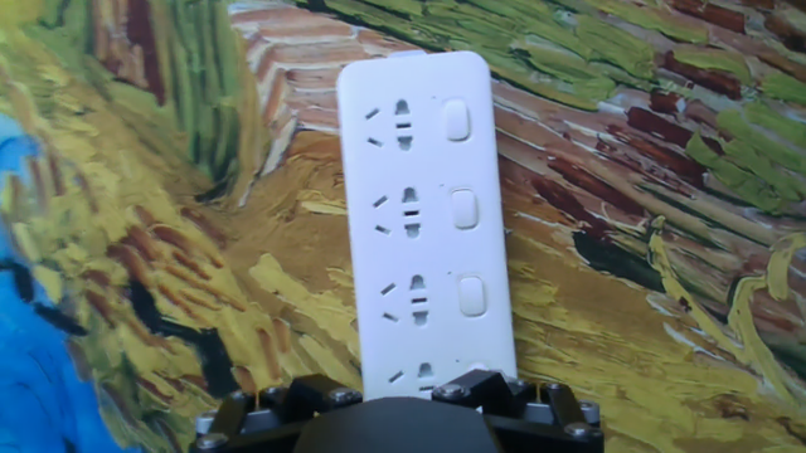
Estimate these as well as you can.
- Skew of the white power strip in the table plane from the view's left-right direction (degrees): 85
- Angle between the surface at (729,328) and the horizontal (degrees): 0
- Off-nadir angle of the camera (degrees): 1
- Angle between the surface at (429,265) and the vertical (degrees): 90
